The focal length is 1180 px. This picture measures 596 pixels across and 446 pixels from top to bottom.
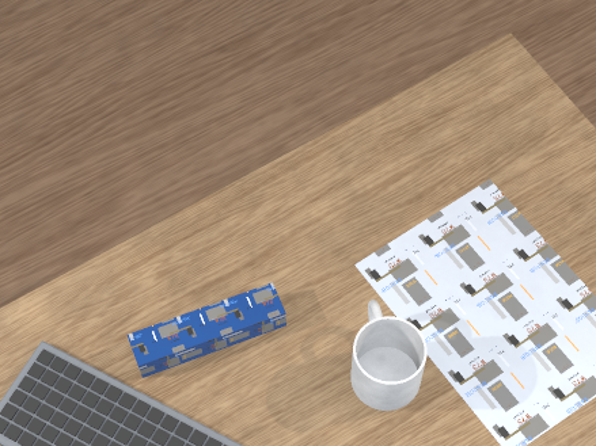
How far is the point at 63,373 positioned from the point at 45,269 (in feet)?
3.504

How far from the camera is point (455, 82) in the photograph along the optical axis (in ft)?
5.154

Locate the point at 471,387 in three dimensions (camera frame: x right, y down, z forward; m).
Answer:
(0.201, 0.191, 1.365)

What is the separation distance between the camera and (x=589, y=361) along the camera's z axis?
1.379 m

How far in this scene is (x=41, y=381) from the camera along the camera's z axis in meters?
1.358

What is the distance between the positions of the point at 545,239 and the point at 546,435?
253mm

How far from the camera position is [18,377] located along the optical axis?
1360 mm

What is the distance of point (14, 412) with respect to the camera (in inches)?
52.61

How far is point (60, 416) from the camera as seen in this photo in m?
1.333

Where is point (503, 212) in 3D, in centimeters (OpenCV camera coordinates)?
(25.4, -1.3, 147.6)

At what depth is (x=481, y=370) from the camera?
137.4cm

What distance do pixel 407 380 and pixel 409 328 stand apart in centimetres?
6.6

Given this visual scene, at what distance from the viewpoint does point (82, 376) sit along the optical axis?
1357mm

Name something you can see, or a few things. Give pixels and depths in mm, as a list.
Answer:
- mug (387, 361): 1377 mm
- box (208, 330): 1360 mm
